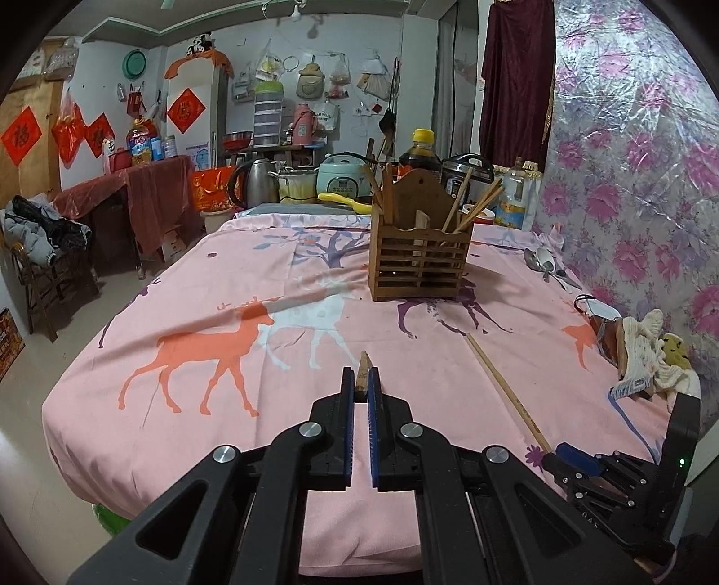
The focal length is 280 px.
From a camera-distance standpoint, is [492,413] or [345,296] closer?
[492,413]

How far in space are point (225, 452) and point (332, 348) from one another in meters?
0.265

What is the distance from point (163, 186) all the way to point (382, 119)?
1.905 meters

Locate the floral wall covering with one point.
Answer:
(629, 179)

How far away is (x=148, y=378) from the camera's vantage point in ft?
0.791

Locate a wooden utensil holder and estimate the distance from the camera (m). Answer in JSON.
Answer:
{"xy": [419, 265], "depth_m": 0.403}

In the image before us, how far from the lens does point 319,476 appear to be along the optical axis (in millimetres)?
62

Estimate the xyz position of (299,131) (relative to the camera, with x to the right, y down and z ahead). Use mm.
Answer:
(-487, -1400, 1856)

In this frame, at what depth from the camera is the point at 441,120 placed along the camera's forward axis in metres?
1.951

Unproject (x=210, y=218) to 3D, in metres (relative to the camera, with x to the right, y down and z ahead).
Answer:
(-1.150, -0.677, 1.823)

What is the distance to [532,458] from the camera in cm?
19.8

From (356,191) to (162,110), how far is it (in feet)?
8.664

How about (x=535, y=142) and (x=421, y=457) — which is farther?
(x=535, y=142)

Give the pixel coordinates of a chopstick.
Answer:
(362, 366)

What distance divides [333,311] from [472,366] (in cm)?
20.2

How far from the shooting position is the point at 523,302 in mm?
440

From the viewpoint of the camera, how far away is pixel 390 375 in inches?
11.69

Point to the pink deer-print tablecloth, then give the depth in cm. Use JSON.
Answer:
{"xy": [233, 279], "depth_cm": 44.5}

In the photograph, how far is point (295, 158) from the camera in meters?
2.000

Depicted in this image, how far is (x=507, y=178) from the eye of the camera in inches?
33.68

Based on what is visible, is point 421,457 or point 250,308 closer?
point 421,457
